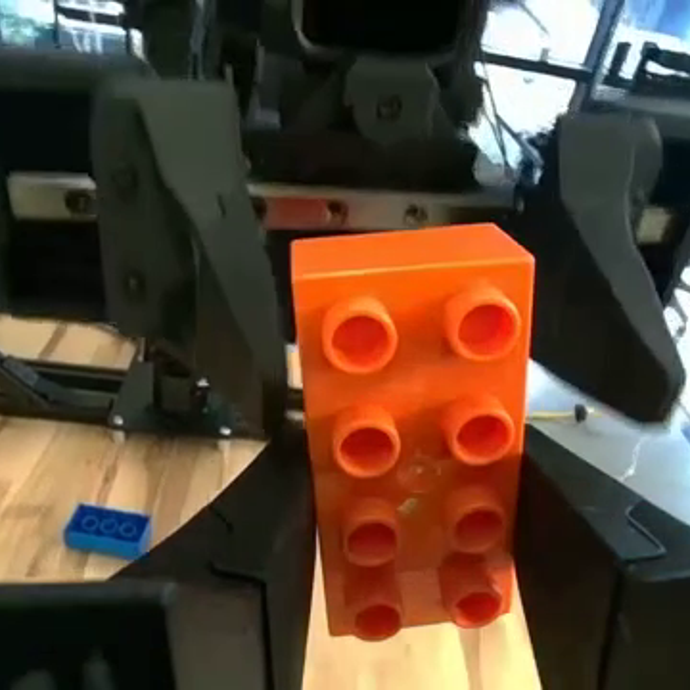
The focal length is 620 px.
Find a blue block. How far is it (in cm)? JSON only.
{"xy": [106, 529], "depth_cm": 52.1}
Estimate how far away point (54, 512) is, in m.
0.547
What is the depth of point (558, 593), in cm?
7.6
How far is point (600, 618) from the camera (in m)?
0.064
